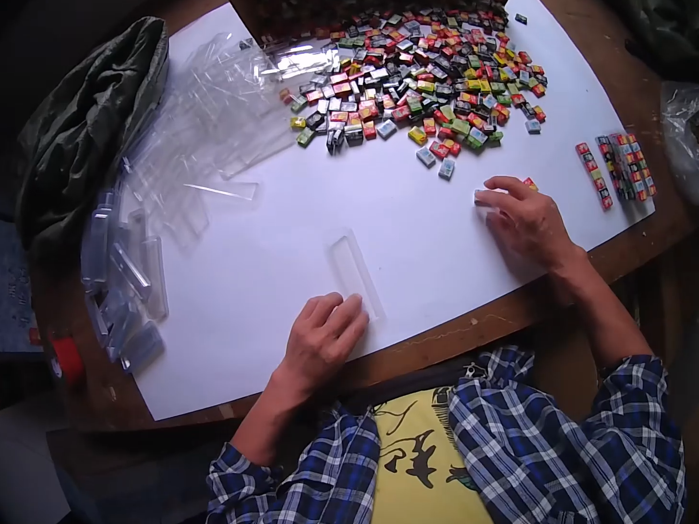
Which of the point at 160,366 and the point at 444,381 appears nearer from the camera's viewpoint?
the point at 444,381

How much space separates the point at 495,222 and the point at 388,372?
0.834ft

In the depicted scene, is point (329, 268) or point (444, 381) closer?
point (444, 381)

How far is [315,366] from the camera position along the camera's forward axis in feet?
1.091

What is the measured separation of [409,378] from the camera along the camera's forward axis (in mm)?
382

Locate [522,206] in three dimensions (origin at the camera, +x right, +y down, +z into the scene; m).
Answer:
(0.205, -0.069, 0.306)

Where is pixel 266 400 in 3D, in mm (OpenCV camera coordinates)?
(-113, 179, 349)

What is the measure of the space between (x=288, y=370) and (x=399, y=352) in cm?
15.3

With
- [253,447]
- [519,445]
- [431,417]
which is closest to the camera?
[519,445]

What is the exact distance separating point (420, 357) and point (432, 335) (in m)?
0.036

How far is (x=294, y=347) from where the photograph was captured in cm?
35.2

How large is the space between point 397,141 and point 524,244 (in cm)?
22.6

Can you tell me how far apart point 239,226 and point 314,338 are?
0.205 metres

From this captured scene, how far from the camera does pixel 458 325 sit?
386mm

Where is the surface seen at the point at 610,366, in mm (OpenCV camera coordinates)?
(327, 133, 248)

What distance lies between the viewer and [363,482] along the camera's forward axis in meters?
0.199

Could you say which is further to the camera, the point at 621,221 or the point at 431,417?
the point at 621,221

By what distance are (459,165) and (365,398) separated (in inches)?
14.05

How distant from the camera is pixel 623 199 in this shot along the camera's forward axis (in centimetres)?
34.9

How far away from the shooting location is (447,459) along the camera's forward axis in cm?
20.4

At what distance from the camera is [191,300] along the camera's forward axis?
0.425 metres

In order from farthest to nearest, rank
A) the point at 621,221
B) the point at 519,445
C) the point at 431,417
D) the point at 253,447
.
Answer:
the point at 621,221, the point at 253,447, the point at 431,417, the point at 519,445

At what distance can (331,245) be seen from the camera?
0.403 metres
